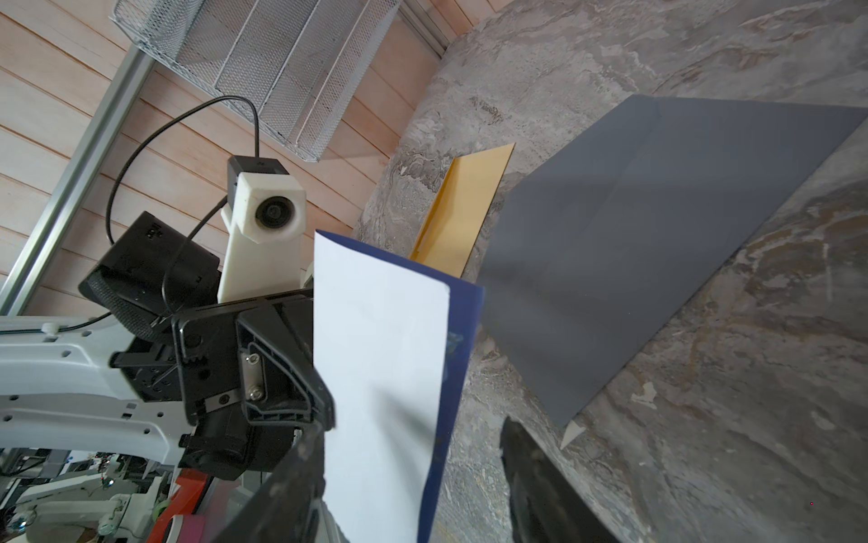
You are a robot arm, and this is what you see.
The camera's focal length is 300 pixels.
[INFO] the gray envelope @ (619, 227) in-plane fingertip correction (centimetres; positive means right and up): +14.7, +1.4
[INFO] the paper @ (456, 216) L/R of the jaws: right
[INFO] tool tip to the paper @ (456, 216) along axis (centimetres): 31.1
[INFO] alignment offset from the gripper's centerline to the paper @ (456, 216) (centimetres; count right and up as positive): +4.7, -2.9
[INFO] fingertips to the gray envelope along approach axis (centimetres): 14.9
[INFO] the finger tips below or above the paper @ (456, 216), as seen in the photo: below
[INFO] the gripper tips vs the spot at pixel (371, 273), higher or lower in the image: lower
